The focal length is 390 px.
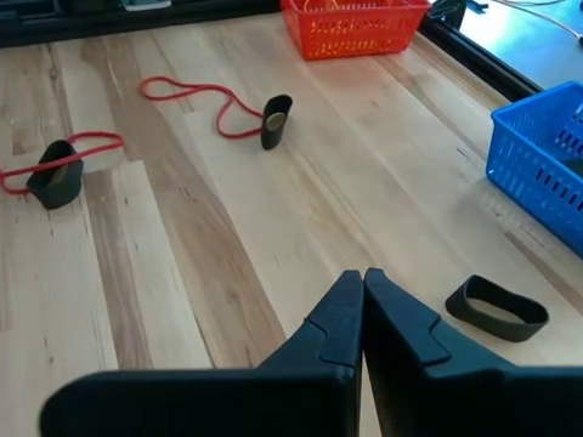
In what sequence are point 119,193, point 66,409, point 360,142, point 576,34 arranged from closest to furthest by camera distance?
point 66,409 < point 119,193 < point 360,142 < point 576,34

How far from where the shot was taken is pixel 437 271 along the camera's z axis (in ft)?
0.850

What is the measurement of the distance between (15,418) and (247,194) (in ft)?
0.596

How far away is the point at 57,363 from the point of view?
0.720 feet

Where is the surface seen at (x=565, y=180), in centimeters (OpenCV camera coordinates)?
(18.4, -2.6, 24.7)

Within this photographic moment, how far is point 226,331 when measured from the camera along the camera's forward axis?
0.758 feet

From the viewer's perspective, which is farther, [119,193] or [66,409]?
[119,193]

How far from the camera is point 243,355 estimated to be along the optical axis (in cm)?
22.3

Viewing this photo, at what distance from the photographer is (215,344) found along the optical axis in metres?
0.227

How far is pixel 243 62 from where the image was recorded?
0.425 meters

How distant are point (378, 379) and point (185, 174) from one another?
0.862 feet

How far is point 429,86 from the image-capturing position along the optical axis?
408 mm

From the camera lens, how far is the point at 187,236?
10.84 inches

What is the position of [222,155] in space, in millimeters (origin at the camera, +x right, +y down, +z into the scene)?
(-55, -51, 328)

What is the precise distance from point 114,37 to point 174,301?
34.8cm

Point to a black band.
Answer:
(496,307)

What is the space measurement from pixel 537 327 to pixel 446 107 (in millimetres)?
246

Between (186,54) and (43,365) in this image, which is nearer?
(43,365)
